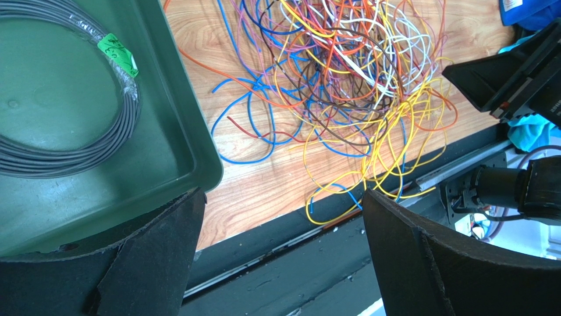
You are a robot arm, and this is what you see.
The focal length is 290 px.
Prompt: Suppose a half-photo thumbnail must exclude the green tag seen at column 110, row 45. Which half, left or right, should it show?
A: right
B: left
Response: A

Prompt: Is the green tag seen at column 110, row 45 closer to the image's right edge than to its left edge?
A: no
B: yes
Response: A

Prompt: Suppose the image is mirrored across its horizontal midline. Is the shared green tray seen at column 61, row 98 then right or left of centre?
A: right
B: left
Response: B

